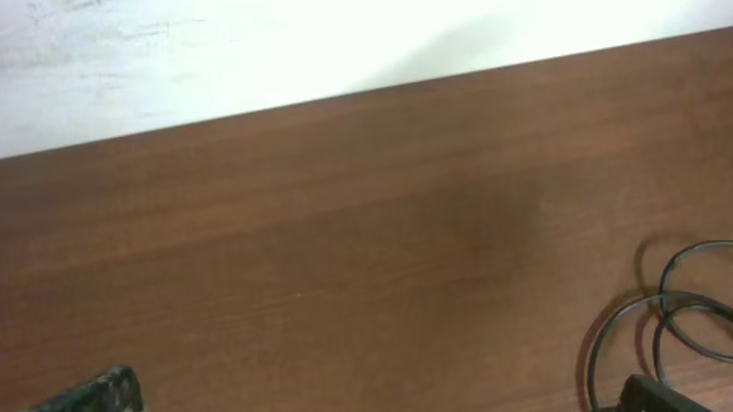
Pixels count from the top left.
Q1. Tell me how far into the scene the spot at <6, 354> sits, measured from the camera.
A1. Roughly 456mm.

Q2. which one closer to camera, the spot at <244, 411> or the spot at <637, 119>?
A2. That's the spot at <244, 411>.

Q3. How far does the camera sit from the spot at <145, 47>?
A3. Roughly 479mm from the viewpoint.

Q4. Tell me the distance from the viewpoint to the spot at <145, 224>.
A4. I'd estimate 519mm.

